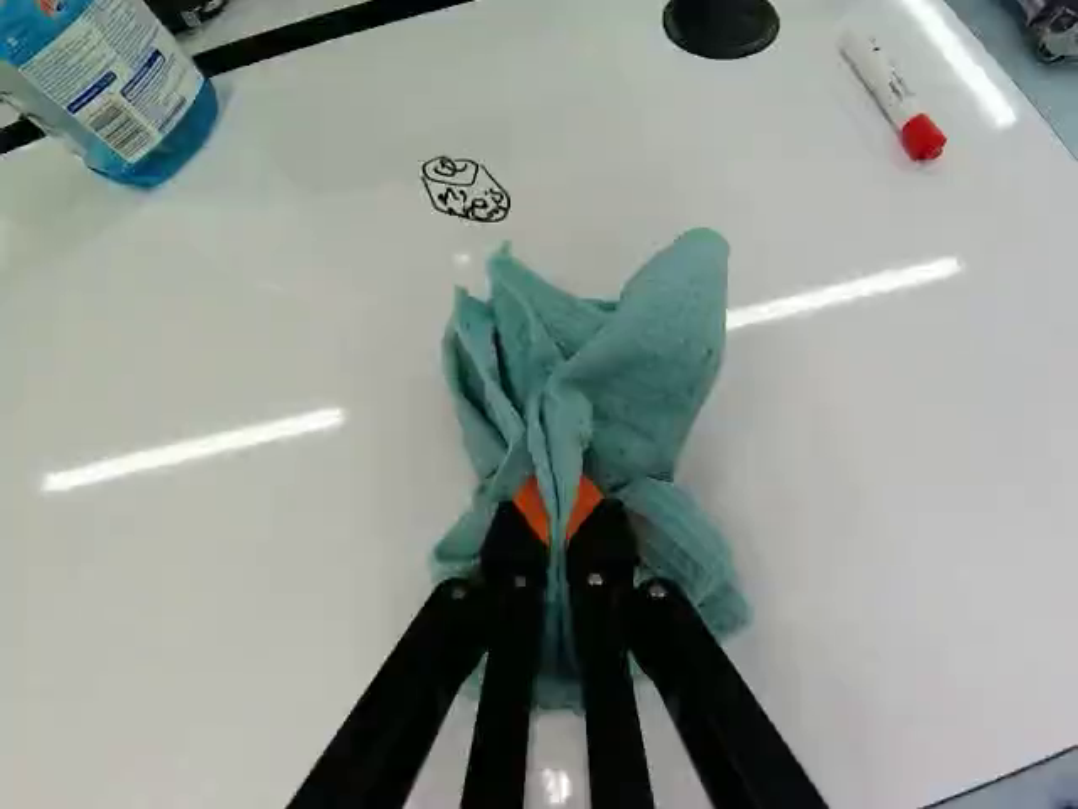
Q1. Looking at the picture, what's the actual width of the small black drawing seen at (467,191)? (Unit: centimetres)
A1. 6.2cm

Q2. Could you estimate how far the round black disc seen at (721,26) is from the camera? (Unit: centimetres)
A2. 30.4cm

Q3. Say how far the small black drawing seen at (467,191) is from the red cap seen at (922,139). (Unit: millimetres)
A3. 304mm

